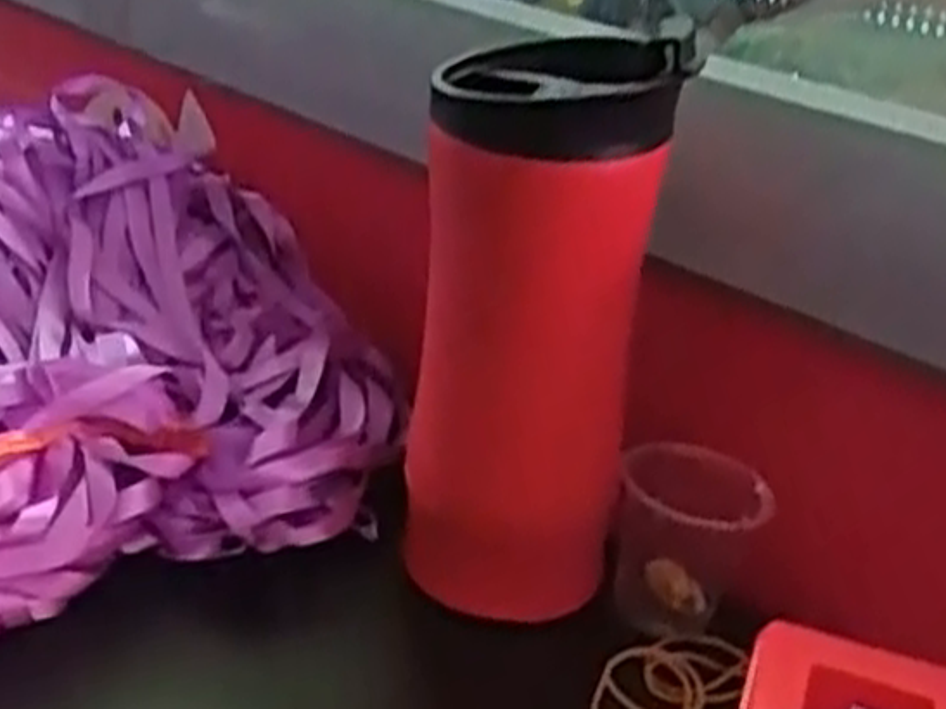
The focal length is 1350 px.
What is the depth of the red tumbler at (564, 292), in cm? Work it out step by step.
Endpoints: (564, 37), (524, 620)
Physical span ≈ 19.1 cm
Span in pixels = sqrt((564 - 524)^2 + (620 - 37)^2) = 584 px
Distance = focal length * physical span / span in pixels = 1350 * 19.1 / 584 = 44.2 cm
